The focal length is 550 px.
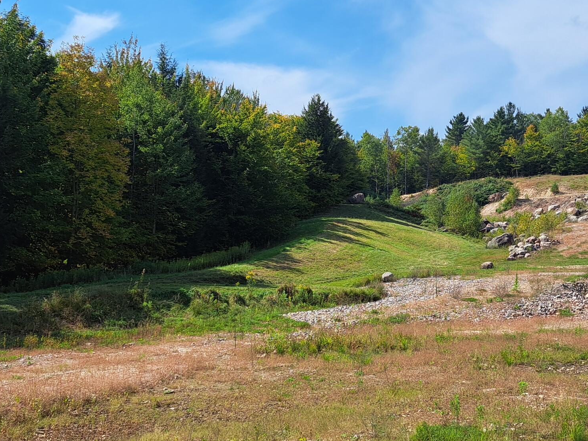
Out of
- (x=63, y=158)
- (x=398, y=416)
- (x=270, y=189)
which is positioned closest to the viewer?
(x=398, y=416)

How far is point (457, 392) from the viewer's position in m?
12.7

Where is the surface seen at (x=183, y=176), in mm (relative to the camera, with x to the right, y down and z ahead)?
(-7401, -2768, 38148)

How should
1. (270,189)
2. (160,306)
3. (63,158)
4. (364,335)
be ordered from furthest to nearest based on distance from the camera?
(270,189)
(63,158)
(160,306)
(364,335)

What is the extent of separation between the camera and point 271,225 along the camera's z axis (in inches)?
1873

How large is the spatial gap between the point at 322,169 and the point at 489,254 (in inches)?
1055

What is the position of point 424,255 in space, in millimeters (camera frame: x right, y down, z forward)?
(10227, 2907, 43185)

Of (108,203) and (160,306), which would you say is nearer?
(160,306)

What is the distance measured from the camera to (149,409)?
11.5 meters

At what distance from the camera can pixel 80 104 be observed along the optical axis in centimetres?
3492

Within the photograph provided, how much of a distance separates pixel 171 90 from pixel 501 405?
41.5 metres

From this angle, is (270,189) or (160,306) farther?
(270,189)

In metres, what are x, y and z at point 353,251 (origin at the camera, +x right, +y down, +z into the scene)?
(4.61, 2.56, 42.63)

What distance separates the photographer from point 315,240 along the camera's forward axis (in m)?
45.5

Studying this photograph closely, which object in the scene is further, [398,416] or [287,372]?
[287,372]

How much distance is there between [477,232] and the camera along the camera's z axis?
195 ft

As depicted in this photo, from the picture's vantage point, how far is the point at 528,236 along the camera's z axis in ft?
157

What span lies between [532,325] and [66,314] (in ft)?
57.8

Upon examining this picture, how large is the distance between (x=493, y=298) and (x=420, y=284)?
5.53m

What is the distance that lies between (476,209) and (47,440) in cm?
5833

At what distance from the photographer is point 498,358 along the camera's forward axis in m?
15.9

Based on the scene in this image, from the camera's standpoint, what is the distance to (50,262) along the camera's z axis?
3065 cm

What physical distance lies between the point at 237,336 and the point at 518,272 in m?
18.8
